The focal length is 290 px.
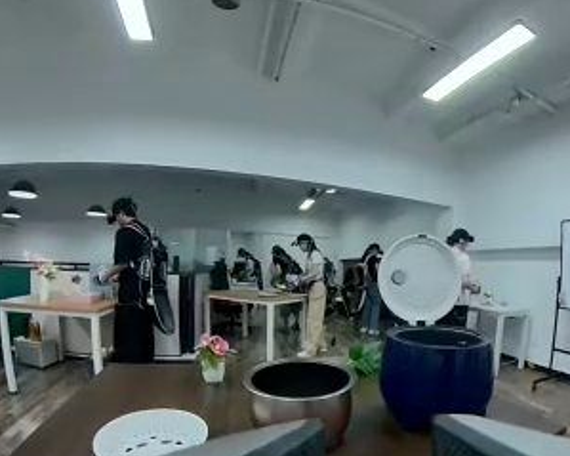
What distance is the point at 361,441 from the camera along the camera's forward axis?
0.480m

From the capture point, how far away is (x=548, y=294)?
2113mm

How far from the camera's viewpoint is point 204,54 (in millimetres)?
3369

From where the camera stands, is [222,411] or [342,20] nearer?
[222,411]

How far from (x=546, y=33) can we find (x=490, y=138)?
1.652 metres

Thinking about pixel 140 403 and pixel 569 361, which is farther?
pixel 569 361

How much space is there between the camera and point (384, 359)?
23.78 inches

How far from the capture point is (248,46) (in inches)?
123.93

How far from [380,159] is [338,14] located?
1.763 meters

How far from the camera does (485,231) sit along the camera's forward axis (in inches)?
120.64

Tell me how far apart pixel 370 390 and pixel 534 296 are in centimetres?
288.1

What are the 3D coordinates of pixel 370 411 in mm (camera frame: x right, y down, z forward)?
(193, 456, 604)

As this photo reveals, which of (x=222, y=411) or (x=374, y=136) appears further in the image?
(x=374, y=136)

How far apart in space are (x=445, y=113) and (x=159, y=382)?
402.5 centimetres

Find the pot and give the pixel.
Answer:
(298, 393)

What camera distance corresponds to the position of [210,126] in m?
3.327

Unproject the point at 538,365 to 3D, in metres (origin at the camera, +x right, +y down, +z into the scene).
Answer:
(2.660, 1.441, 2.063)

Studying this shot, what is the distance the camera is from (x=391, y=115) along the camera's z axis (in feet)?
11.571
